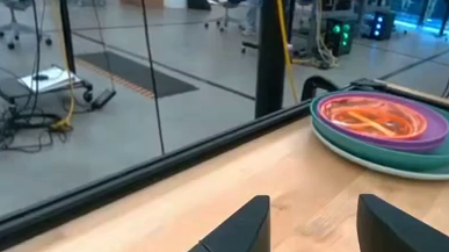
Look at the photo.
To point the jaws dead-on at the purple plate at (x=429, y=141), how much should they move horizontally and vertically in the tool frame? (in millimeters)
Right 193 mm and down 103 mm.
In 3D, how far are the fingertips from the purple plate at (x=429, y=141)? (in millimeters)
439 mm.
